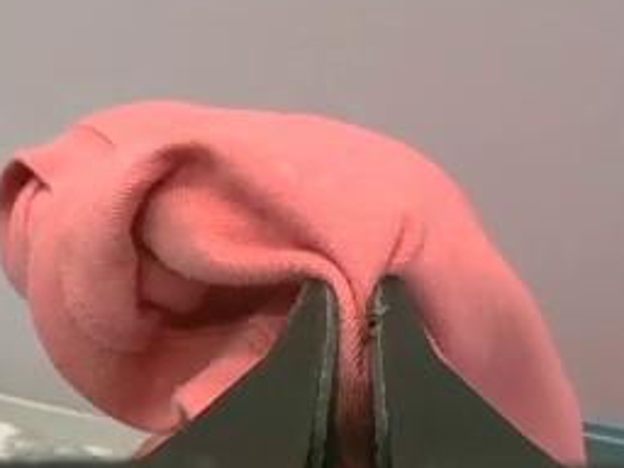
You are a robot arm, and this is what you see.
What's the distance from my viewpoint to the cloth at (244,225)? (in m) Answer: Roughly 0.144 m.
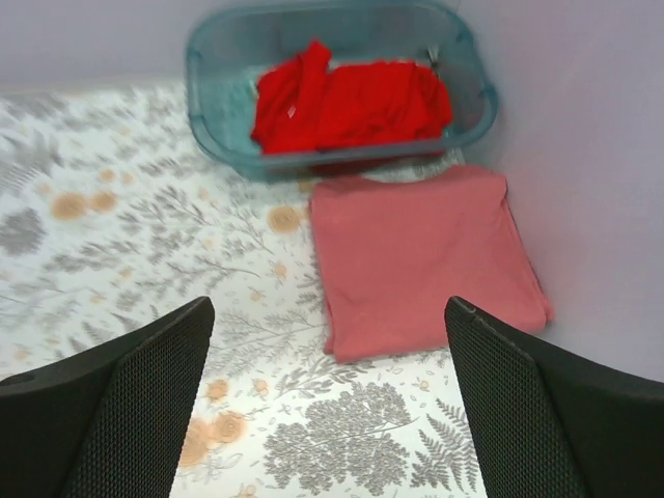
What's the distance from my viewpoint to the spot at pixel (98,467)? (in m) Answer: Roughly 0.077 m.
